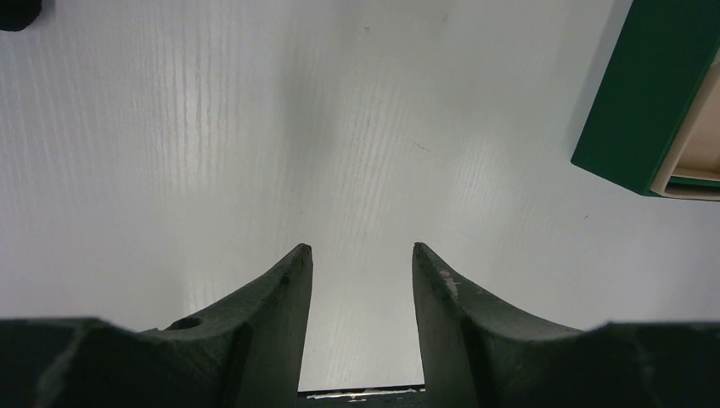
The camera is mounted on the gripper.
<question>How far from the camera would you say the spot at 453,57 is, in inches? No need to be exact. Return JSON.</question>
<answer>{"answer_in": 8}</answer>
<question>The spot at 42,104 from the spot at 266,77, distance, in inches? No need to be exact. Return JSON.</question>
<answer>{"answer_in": 4}</answer>
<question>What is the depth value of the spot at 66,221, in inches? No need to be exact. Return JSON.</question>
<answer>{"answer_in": 8}</answer>
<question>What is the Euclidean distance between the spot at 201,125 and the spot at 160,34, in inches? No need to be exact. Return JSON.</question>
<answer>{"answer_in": 2}</answer>
